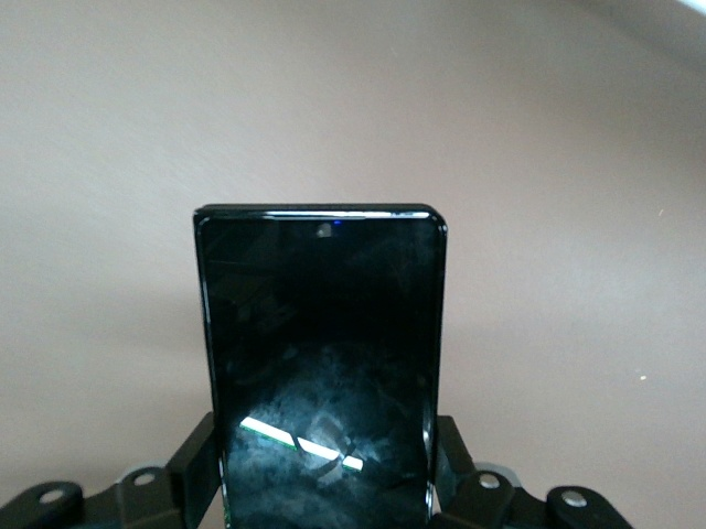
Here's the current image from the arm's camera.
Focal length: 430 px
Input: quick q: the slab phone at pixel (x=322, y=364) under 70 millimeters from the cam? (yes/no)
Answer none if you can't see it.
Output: No
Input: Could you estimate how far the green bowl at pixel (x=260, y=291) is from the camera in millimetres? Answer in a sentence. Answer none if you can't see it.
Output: none
